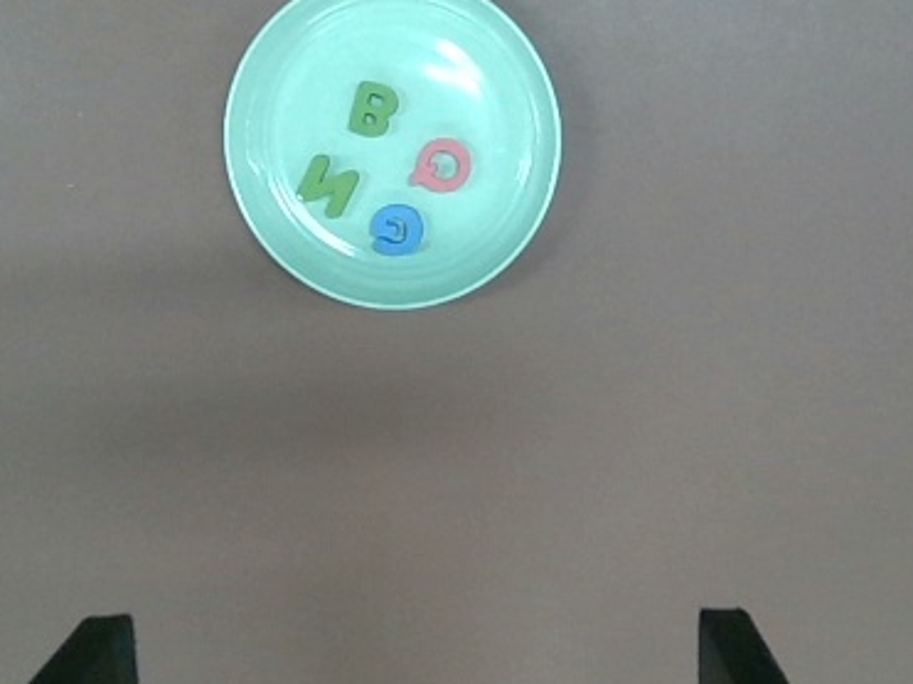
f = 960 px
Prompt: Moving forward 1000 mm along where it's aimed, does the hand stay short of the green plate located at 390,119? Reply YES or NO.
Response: NO

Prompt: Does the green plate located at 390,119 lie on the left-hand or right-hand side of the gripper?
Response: Left

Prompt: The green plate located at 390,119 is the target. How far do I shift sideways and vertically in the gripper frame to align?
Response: Left: 40 mm, then up: 109 mm

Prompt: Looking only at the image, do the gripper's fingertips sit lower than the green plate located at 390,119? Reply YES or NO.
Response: YES

